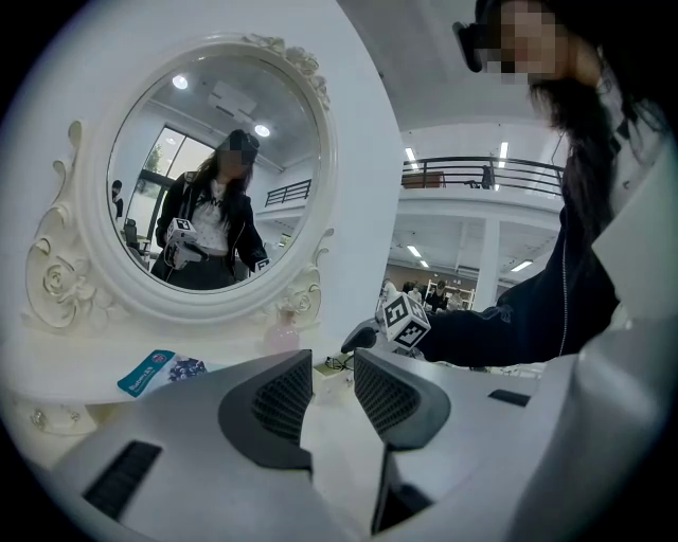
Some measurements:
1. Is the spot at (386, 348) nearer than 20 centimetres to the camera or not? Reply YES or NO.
NO
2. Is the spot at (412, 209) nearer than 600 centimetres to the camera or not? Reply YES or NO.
YES
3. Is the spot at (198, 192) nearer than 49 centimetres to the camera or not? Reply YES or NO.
YES
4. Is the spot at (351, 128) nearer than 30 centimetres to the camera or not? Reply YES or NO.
NO
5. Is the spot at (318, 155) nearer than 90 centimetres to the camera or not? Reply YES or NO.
YES
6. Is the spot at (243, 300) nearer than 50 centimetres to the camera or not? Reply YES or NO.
YES
